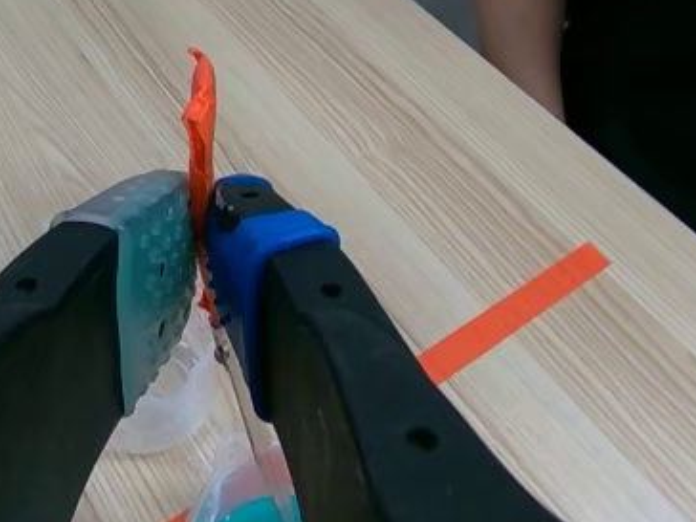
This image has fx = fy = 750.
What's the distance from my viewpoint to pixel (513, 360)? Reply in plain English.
I'd say 45.8cm.
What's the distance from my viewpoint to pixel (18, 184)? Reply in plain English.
I'd say 48.8cm.
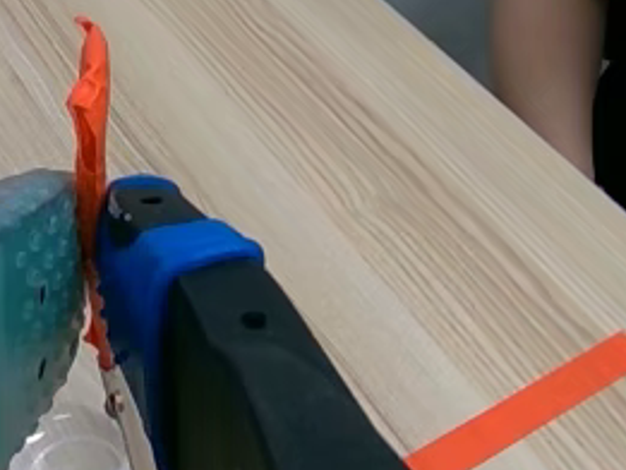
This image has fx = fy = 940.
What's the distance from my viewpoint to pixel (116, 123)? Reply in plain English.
I'd say 58.0cm.
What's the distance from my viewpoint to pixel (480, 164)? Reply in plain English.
I'd say 59.0cm.
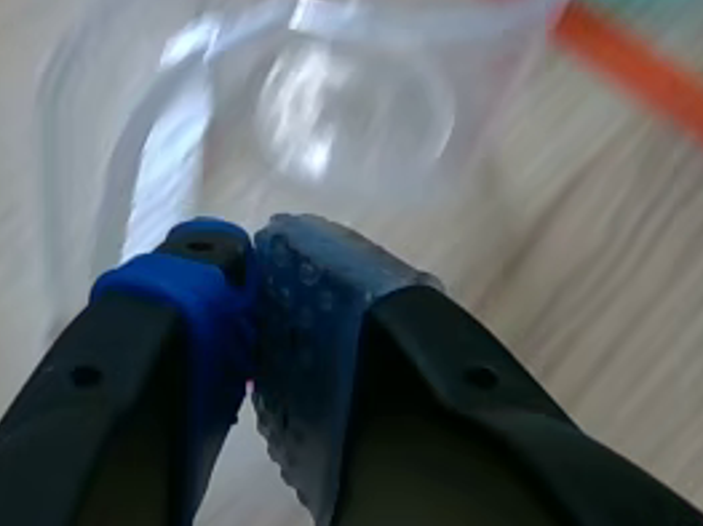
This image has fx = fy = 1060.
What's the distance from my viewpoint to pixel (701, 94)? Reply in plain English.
I'd say 31.1cm.
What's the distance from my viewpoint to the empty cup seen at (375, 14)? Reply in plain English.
I'd say 31.0cm.
